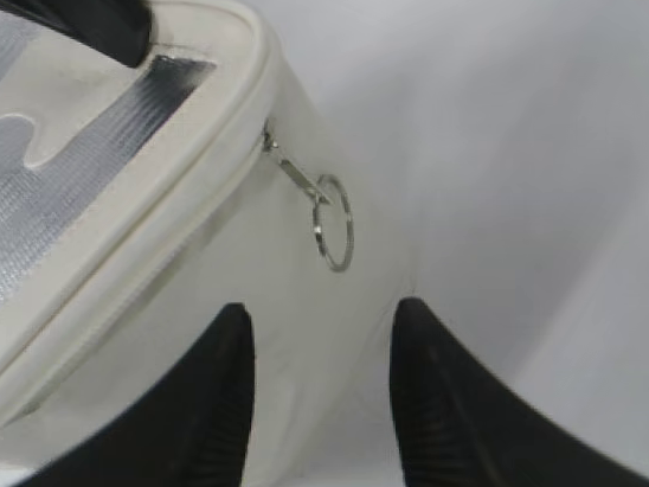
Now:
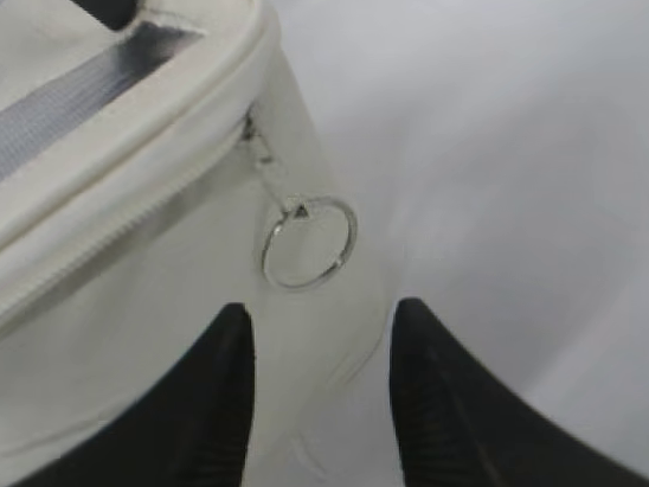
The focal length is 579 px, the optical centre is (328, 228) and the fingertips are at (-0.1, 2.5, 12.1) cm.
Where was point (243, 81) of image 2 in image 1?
[257, 103]
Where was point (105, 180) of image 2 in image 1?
[157, 211]
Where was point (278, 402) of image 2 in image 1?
[333, 369]
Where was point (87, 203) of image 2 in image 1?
[145, 233]
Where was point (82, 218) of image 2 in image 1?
[144, 245]
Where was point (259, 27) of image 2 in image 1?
[264, 53]
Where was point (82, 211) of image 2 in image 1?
[143, 240]
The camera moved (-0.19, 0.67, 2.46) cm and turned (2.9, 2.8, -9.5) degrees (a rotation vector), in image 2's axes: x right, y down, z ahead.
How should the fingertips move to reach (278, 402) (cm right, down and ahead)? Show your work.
Same point in image 1: (333, 369)
Lens distortion: small
Corrected for the turn = (333, 369) rotated by (-2.9, -2.8, 9.5) degrees = (279, 397)
Parallax in y = 397 - 402 = -5 px, too small to triangulate
Estimated depth: about 18.5 cm
Right of the camera = (x - centre x) * depth / focal length = (278 - 328) * 18.5 / 579 = -1.6 cm
Down from the camera = (y - centre y) * depth / focal length = (402 - 228) * 18.5 / 579 = 5.6 cm
Offset = (right, down, depth) - fingertips = (-1.6, 5.6, 18.5) - (-0.1, 2.5, 12.1) = (-1.5, 3.1, 6.4) cm
Between the fingers? no
